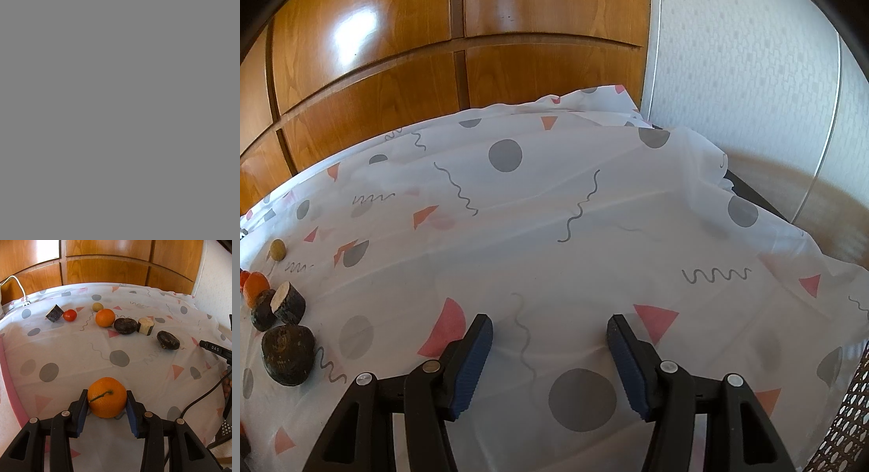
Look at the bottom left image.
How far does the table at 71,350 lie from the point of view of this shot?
Around 15.9 centimetres.
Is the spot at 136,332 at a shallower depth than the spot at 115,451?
no
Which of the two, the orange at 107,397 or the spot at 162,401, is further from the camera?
The spot at 162,401 is further.
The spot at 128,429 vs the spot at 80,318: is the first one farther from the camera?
no
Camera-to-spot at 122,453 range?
Estimated at 7.8 centimetres.
